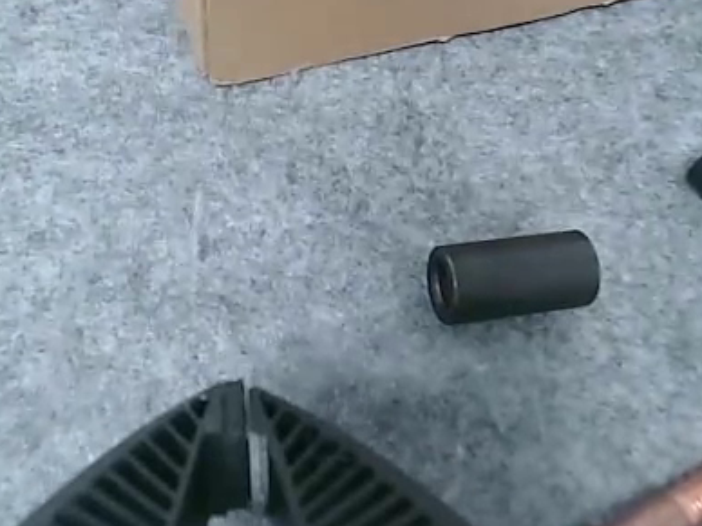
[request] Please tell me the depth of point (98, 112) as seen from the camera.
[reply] About 0.205 metres.
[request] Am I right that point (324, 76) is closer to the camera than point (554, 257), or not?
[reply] nope
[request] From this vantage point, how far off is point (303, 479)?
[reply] Depth: 0.103 metres.
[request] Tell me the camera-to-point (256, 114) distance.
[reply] 0.211 metres, roughly.
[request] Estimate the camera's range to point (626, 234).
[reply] I'd estimate 0.208 metres.
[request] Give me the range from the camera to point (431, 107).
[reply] That's 0.219 metres.
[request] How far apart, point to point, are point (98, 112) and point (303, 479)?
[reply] roughly 0.134 metres
